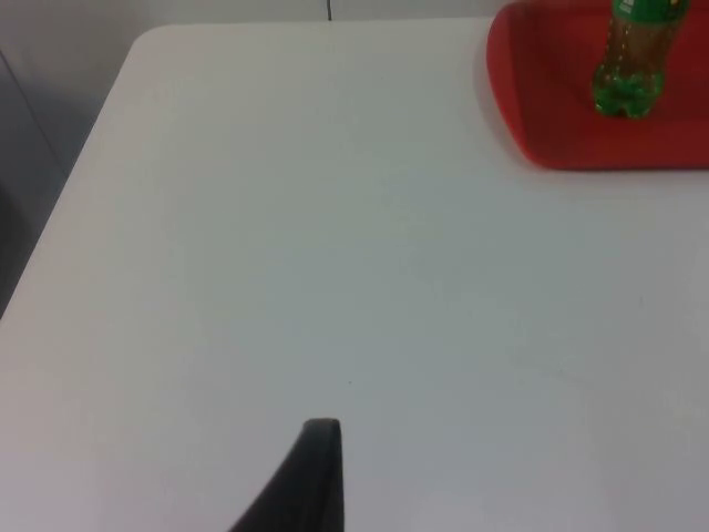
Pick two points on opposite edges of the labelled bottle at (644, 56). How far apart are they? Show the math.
Actual span ≈ 5.1 cm
Endpoints: (606, 47), (666, 62)
Apparent span = sqrt((666 - 606)^2 + (62 - 47)^2) = 62 px
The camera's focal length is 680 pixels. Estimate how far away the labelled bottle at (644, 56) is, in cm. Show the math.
Distance from the camera = focal length * actual span / apparent span = 680 * 5.1 / 62 = 55.9 cm
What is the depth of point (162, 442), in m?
0.433
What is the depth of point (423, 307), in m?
0.490
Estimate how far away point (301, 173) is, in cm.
59.1
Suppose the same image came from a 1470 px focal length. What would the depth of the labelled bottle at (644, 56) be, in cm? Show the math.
Distance from the camera = focal length * actual span / apparent span = 1470 * 5.1 / 62 = 120.9 cm
